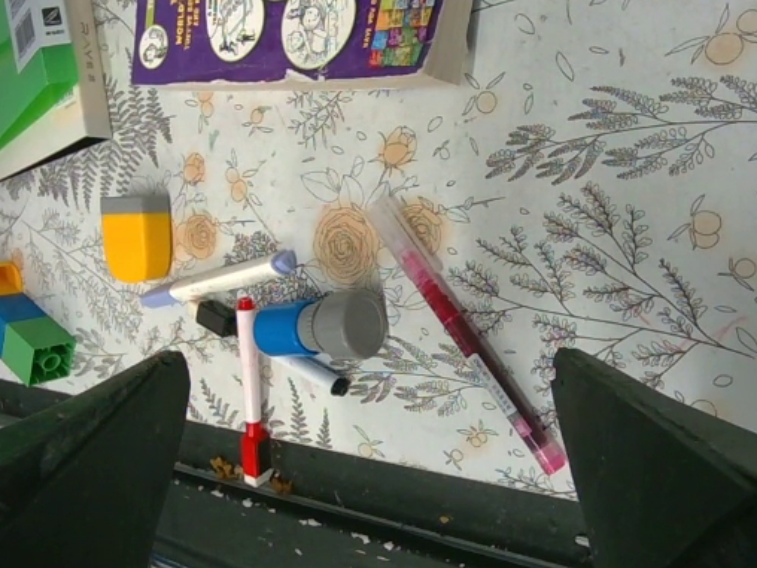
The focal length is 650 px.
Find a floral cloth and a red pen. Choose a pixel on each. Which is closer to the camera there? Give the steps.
Floral cloth: at (693, 179), depth ≈ 23.1 cm
Red pen: at (386, 216), depth ≈ 29.6 cm
Depths: 23.1 < 29.6
Answer: floral cloth
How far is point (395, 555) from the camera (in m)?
0.325
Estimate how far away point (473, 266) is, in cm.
28.4
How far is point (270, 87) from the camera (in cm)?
32.2
